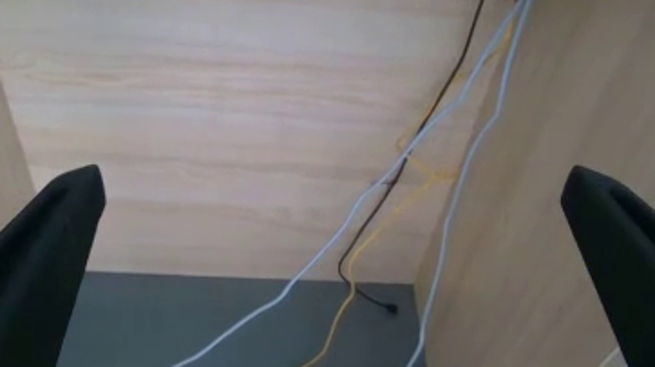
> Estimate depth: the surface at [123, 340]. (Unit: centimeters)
112.9 cm
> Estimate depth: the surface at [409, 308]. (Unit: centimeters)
124.1 cm
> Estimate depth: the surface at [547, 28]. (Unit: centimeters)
80.5 cm
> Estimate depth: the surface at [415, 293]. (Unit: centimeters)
127.0 cm
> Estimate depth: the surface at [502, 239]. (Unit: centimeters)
88.7 cm
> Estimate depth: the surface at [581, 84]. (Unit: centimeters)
71.8 cm
